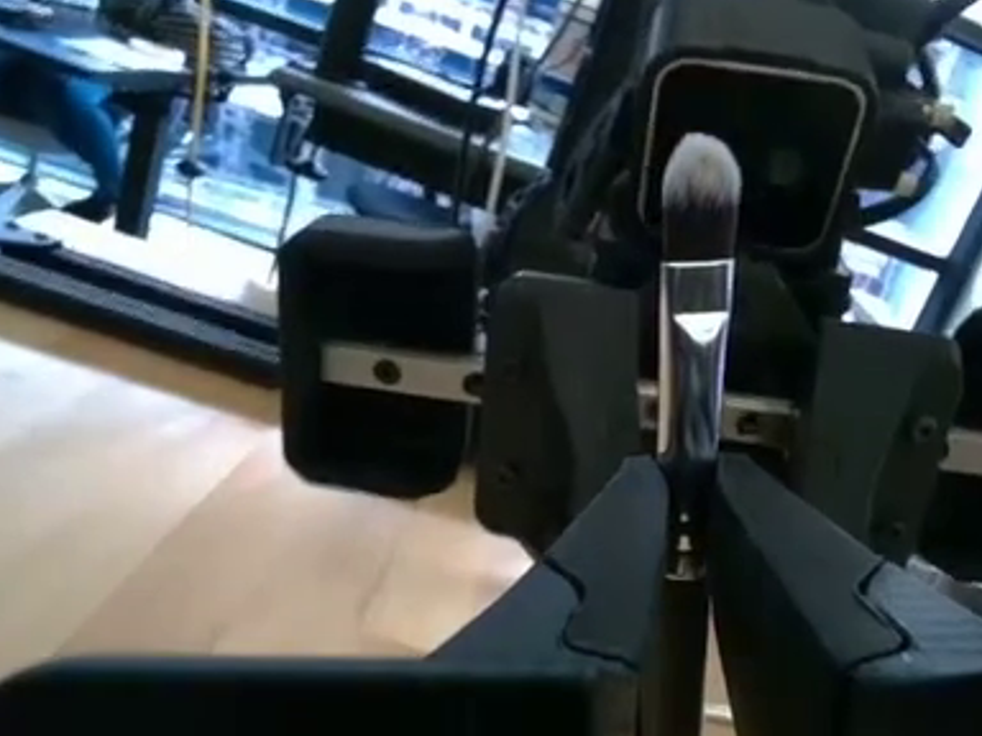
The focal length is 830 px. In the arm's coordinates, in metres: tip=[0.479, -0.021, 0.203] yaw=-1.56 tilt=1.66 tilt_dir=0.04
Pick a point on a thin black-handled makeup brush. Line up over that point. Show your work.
Thin black-handled makeup brush: at (691, 318)
Spot straight below the gripper: below the picture
Offset right in the picture ~ -0.009 m
Offset up in the picture ~ -0.006 m (measured parallel to the ground, though from here the point appears above the landing spot)
Picture right, in the arm's axes = (cos(yaw), sin(yaw)) = (cos(-1.56), sin(-1.56)) = (0.011, -1.000)
Picture up, in the arm's axes = (-sin(yaw), cos(yaw)) = (1.000, 0.011)
Move = offset right * picture right + offset up * picture up = -0.009 * (0.011, -1.000) + (-0.006) * (1.000, 0.011) = (-0.006, 0.009) m
Target = tip + move = (0.479, -0.021) + (-0.006, 0.009) = (0.473, -0.012) m
Length of the move = sqrt((-0.006)**2 + 0.009**2) = 0.011 m
Lined up already (within 0.02 m)? 0.011 < 0.02, so yes
